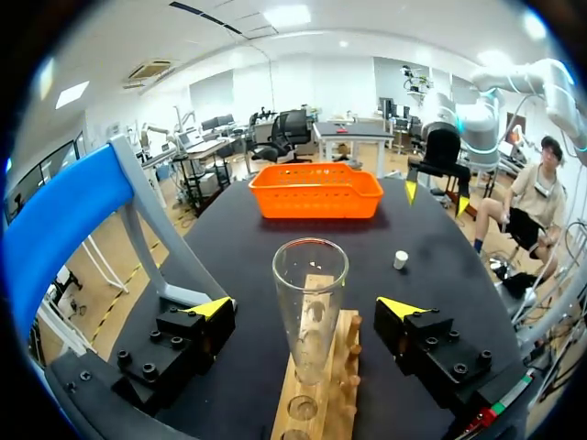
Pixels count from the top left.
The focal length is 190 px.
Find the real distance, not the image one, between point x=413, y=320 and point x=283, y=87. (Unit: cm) 543.0 cm or so.
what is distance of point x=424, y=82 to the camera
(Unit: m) Its depth is about 1.382 m.
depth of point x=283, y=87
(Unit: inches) 158.2 in, roughly.
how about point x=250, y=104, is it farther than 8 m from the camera nope
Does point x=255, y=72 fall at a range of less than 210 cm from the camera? nope
